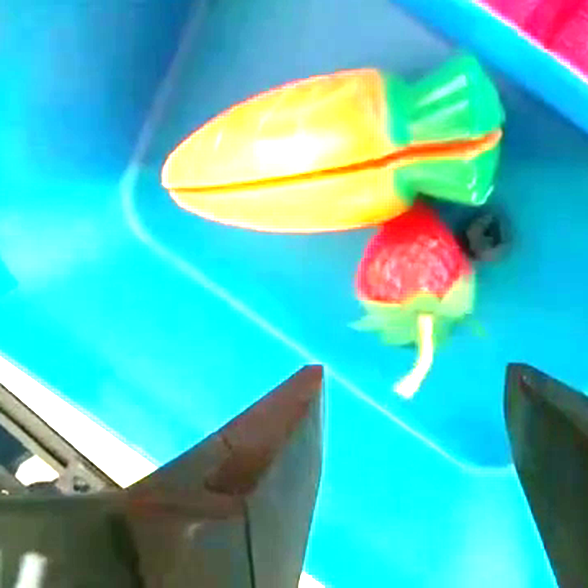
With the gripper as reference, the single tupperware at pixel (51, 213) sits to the left.
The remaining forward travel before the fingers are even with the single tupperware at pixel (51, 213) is 61 mm.
